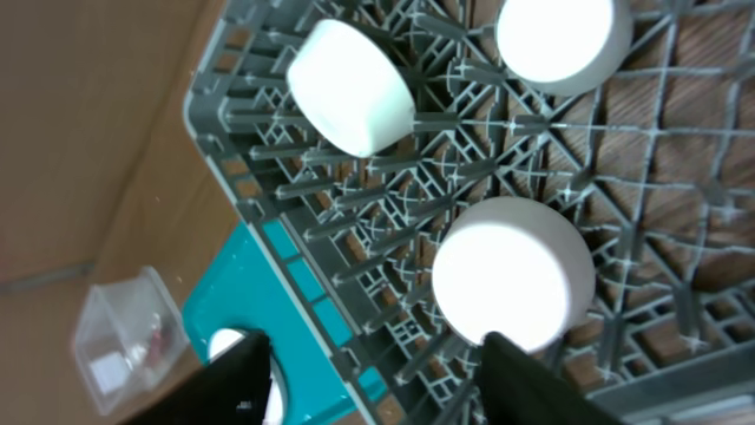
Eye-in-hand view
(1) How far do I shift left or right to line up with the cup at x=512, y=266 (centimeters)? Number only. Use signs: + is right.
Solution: 9.2
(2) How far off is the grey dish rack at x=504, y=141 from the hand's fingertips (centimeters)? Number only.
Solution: 27.3
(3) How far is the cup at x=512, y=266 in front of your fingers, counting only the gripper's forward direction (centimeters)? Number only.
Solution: 14.7
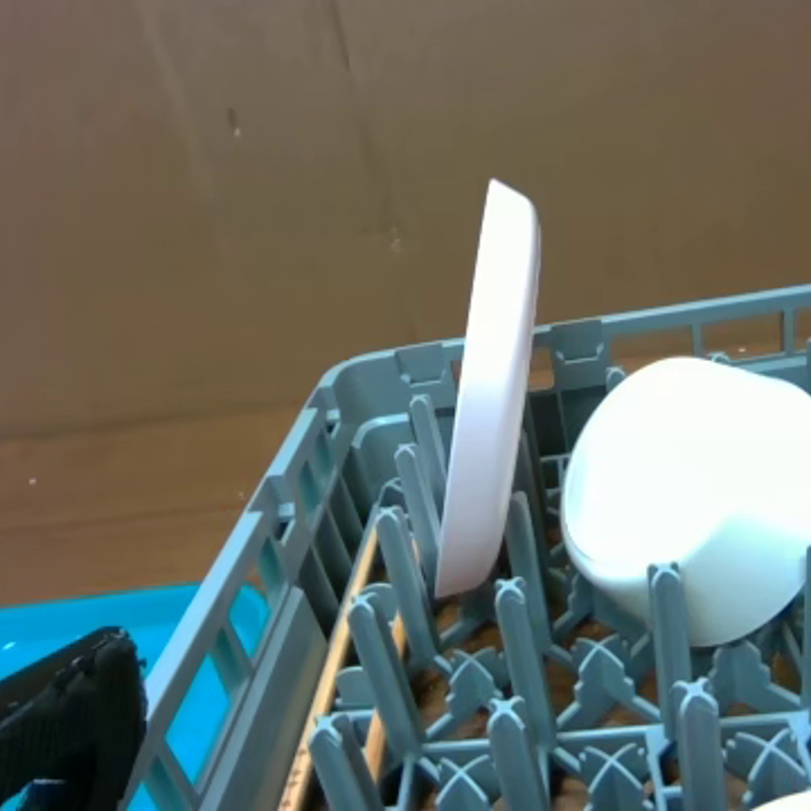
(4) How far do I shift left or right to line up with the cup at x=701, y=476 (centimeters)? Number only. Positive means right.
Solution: 7.7
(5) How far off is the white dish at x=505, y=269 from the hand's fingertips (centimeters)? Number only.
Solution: 18.5
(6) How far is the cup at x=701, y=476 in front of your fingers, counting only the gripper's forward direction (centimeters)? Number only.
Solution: 15.9
